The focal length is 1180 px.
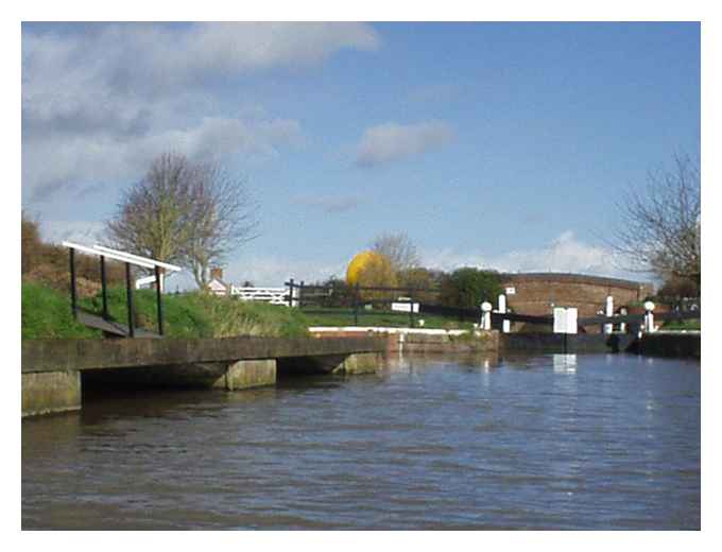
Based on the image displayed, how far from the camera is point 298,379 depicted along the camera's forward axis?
15.5 meters

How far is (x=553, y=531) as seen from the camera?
5066 mm

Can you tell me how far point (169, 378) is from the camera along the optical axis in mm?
13078

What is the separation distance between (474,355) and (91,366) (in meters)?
18.2

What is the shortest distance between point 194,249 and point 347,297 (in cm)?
673

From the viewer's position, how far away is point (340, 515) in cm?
537

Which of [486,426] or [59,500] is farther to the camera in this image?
[486,426]

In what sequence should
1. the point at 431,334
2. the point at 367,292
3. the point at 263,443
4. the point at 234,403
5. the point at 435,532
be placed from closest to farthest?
the point at 435,532
the point at 263,443
the point at 234,403
the point at 431,334
the point at 367,292

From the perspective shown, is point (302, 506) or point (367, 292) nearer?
point (302, 506)

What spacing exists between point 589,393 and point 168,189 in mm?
18115

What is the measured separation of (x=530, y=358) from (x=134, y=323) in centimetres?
1470

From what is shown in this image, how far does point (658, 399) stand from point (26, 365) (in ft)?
23.1

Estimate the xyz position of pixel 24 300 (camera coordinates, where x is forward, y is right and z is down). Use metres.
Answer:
(10.36, -2.95, 0.22)

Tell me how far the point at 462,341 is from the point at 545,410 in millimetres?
16711

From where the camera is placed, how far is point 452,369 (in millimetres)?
19219

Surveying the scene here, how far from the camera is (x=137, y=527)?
5023 mm

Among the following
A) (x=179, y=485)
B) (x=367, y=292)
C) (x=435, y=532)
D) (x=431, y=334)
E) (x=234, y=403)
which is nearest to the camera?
(x=435, y=532)

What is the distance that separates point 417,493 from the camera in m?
6.02

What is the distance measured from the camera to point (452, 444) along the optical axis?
8141 millimetres

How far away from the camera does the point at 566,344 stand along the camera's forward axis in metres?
30.3

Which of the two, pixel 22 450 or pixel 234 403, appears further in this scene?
pixel 234 403

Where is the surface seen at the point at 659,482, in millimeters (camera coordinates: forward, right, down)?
(6535, 1653, 1142)

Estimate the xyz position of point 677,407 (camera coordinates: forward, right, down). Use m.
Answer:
(11.80, 3.17, 1.31)
